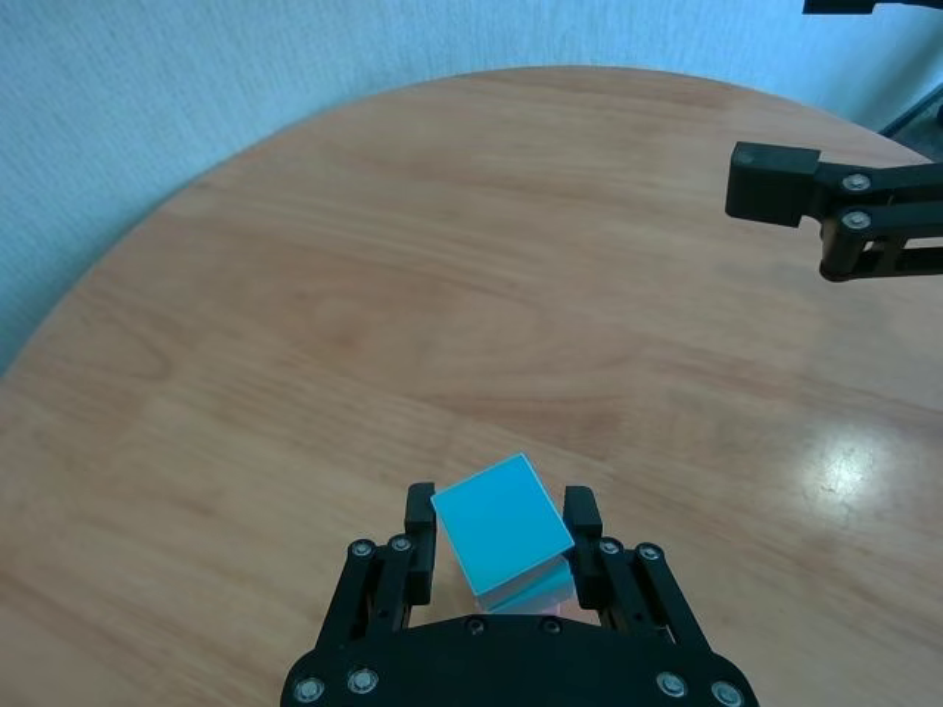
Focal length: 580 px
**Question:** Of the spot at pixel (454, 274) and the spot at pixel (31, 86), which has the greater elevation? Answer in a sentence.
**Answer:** Of the spot at pixel (454, 274) and the spot at pixel (31, 86), the spot at pixel (31, 86) is higher.

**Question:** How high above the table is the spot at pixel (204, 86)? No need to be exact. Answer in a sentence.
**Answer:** Measured up from the table, the spot at pixel (204, 86) is at 53 mm.

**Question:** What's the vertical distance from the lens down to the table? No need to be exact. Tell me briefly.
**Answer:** The lens's height over the table is 253 mm.

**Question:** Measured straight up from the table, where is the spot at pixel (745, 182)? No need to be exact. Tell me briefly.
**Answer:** The spot at pixel (745, 182) is 155 mm above the table.

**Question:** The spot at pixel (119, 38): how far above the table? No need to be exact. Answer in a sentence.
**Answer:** Relative to the table, the height of the spot at pixel (119, 38) is 99 mm.

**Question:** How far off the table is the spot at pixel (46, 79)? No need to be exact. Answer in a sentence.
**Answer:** Measured up from the table, the spot at pixel (46, 79) is at 96 mm.

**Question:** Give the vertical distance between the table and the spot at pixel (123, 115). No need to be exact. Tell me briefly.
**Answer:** The spot at pixel (123, 115) is 59 mm above the table.

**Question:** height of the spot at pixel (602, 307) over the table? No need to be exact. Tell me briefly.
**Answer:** The spot at pixel (602, 307) is 0 mm above the table.

